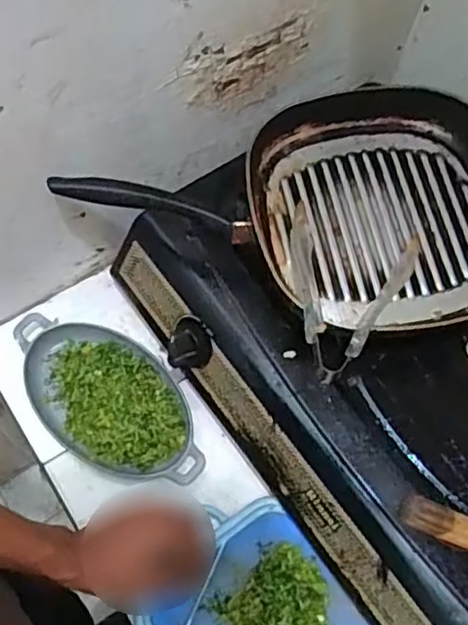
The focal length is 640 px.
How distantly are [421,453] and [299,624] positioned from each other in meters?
0.197

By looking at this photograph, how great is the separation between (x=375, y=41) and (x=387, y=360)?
1.202 feet

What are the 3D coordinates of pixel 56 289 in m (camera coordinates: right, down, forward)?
(-0.213, -0.027, 0.759)

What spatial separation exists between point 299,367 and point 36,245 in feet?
0.970

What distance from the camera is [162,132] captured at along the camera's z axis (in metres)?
0.640

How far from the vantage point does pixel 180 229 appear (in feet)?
2.200

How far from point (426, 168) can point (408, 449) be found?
29.4cm

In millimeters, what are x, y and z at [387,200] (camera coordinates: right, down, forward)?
(155, -113, 659)

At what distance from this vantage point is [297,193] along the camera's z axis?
0.660 m

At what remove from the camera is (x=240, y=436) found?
2.110ft

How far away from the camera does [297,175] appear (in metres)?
0.667

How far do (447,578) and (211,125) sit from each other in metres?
0.493

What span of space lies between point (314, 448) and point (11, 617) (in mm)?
293

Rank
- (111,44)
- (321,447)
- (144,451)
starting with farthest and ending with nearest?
(144,451) > (321,447) > (111,44)

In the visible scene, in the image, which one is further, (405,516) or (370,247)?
(370,247)

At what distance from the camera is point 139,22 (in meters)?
0.512

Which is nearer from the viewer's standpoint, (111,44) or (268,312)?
(111,44)

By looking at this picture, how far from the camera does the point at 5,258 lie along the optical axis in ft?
2.111

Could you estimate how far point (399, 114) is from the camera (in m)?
0.674

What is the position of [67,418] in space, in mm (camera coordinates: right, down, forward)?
(-185, 117, 695)

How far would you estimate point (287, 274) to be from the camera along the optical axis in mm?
615

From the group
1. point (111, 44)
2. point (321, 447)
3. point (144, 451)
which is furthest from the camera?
point (144, 451)
